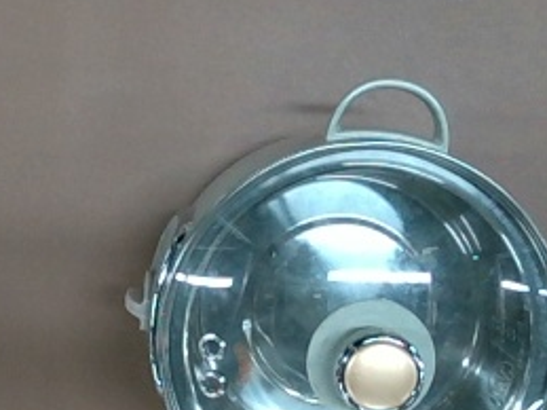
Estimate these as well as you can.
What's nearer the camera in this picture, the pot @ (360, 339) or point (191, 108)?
pot @ (360, 339)
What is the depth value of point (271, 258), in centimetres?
56.7
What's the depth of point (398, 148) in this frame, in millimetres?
484
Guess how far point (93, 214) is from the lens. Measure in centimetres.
59.1
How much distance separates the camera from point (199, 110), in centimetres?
59.1
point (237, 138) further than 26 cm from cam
yes
